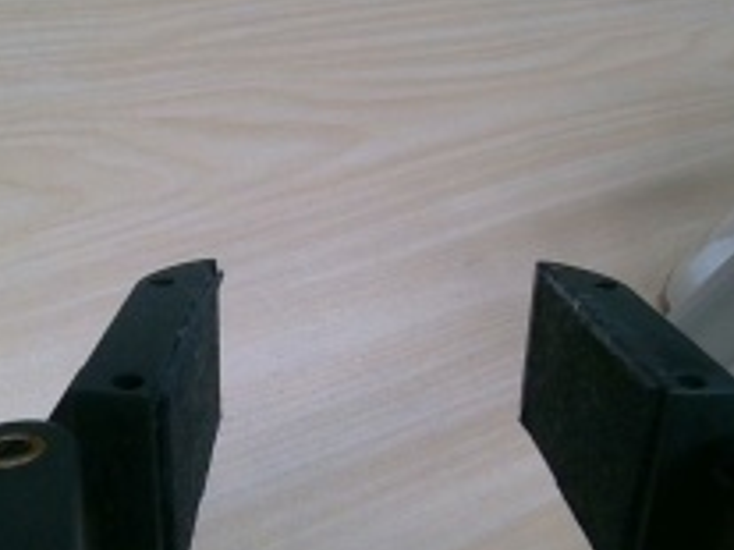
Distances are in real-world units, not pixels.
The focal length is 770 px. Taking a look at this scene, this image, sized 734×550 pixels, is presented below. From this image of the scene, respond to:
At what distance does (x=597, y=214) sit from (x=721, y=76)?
140mm

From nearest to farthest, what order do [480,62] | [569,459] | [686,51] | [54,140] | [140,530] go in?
[140,530] → [569,459] → [54,140] → [480,62] → [686,51]

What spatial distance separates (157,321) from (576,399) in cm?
5.3

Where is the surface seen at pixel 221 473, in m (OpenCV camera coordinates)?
(-0.033, 0.044, 0.168)

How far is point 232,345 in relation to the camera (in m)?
0.189

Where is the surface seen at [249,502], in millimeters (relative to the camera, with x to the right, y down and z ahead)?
(-26, 50, 165)

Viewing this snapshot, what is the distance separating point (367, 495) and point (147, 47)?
0.533 feet

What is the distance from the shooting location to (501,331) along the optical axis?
0.220 m

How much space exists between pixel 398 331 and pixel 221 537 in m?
0.075

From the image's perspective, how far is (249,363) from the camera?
0.188 metres

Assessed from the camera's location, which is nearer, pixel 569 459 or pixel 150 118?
pixel 569 459

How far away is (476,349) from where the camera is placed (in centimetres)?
21.3

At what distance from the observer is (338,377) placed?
19.3 cm

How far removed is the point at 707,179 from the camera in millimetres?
303

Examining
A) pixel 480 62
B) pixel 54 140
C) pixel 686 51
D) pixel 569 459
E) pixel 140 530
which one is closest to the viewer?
pixel 140 530

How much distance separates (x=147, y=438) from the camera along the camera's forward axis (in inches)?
3.00

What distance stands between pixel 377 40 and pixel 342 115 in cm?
4.9

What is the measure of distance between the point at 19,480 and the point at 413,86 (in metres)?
0.235

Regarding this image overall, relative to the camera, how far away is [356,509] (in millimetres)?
172

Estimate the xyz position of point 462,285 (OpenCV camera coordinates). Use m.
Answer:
(0.028, 0.003, 0.227)

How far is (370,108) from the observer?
0.265 meters

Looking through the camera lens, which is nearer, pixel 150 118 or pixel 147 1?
pixel 150 118

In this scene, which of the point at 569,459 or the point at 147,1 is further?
the point at 147,1
